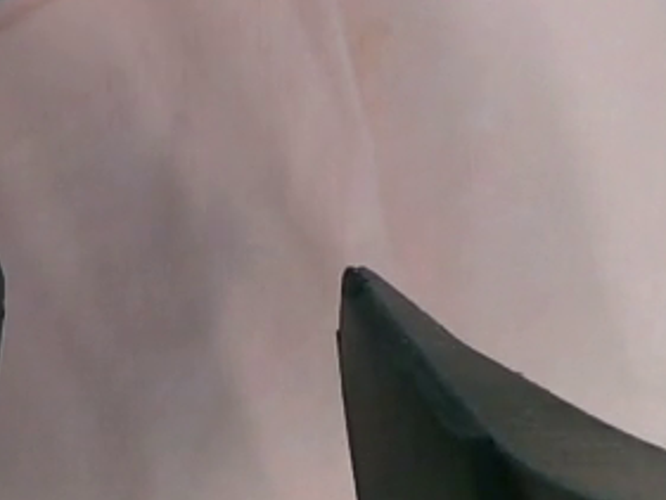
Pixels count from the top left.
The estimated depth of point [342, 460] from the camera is 9.7in.
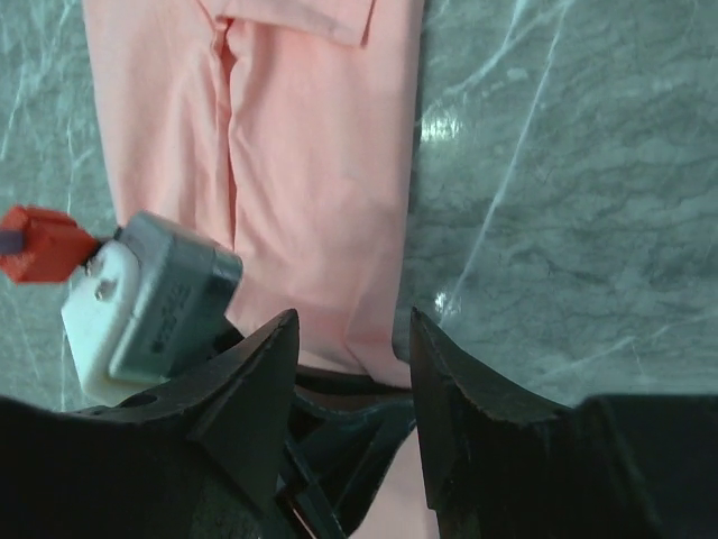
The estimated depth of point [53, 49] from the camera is 11.9in.
